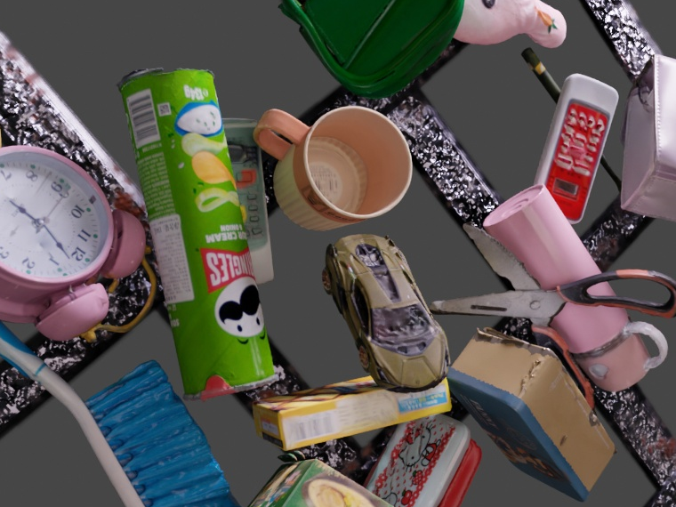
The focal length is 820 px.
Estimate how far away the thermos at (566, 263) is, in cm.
73.7
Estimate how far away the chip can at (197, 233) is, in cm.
60.0
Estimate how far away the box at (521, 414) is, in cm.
68.1
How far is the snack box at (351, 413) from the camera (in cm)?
65.1
